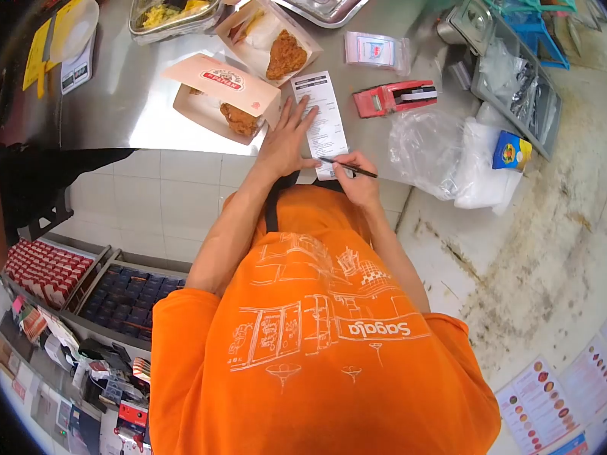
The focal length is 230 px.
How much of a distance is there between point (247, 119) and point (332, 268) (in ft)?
0.96

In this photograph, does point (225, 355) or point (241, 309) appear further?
point (241, 309)

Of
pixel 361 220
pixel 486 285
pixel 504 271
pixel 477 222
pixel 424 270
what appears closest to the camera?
pixel 361 220

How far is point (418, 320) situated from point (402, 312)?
2.2 cm

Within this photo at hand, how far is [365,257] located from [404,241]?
125.8 cm

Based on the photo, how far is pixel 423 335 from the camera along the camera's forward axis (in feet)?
0.69

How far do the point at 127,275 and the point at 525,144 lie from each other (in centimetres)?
215.9

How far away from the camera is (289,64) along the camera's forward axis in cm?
34.0

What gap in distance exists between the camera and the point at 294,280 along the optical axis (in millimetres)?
260

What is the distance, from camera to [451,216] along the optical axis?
3.358 ft

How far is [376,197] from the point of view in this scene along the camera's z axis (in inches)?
16.31

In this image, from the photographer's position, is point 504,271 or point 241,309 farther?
point 504,271

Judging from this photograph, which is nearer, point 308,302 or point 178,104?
point 308,302

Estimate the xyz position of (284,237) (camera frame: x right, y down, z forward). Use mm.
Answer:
(-28, 15, 340)

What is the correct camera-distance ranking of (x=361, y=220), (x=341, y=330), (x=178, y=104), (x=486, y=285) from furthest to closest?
(x=486, y=285) > (x=361, y=220) > (x=178, y=104) > (x=341, y=330)

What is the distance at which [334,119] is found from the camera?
0.43 m

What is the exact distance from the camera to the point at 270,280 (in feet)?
0.89

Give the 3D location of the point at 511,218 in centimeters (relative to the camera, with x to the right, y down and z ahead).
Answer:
(82.2, -3.4, 64.4)

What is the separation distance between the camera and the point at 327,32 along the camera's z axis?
445mm

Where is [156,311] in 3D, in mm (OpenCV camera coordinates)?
(-215, 121, 272)

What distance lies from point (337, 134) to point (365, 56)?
0.18 metres

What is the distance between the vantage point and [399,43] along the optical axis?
0.34 meters

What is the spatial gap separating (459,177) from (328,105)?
390 millimetres
